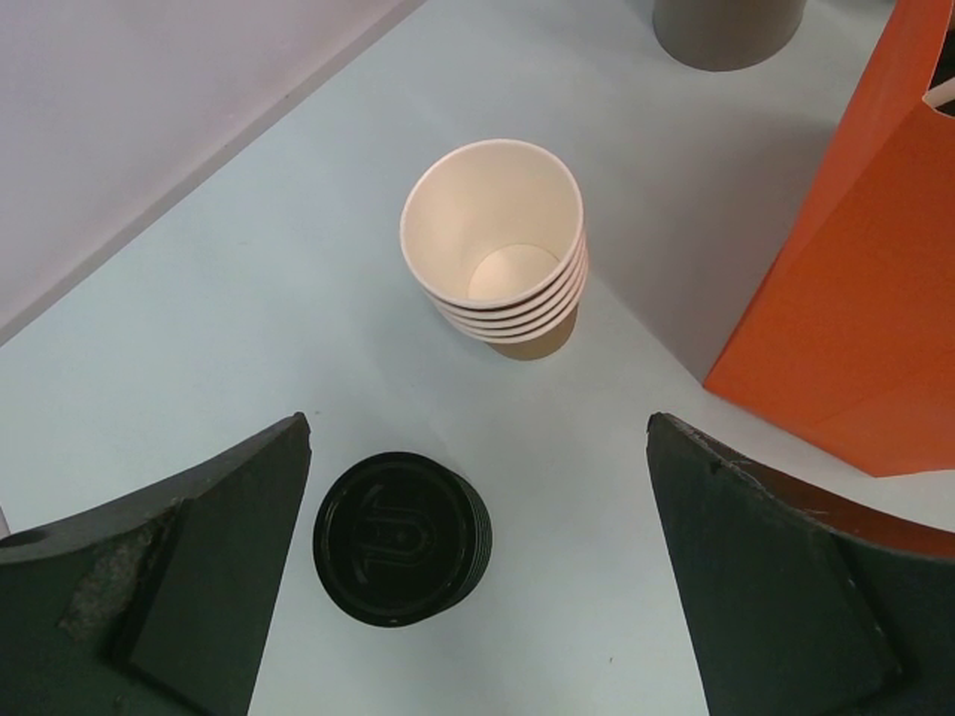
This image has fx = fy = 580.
Along the approach vector, what's the offset from the TCP to the glossy round black plastic lid? (in centimeters)
Answer: 5.2 cm
Say whether the arm needs to shift left or right to align with the glossy round black plastic lid.
Answer: left
